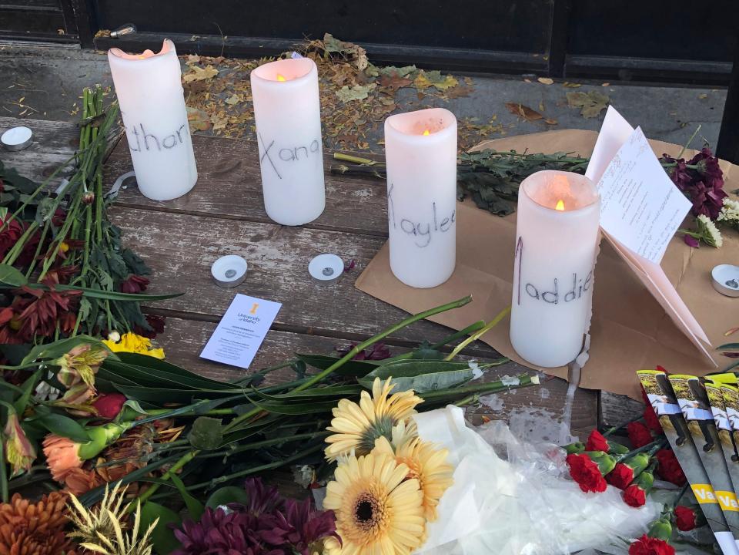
The span of the candle with name maddie seen at column 553, row 266 from edge to edge is seven centimetres.
Measured end to end, the white handwritten card seen at column 640, row 213 is approximately twenty-seven centimetres.
From the lens, the candle with name maddie seen at column 553, row 266 is about ninety-nine centimetres away.
In real life, the candle with name maddie seen at column 553, row 266 is about eighteen centimetres long.
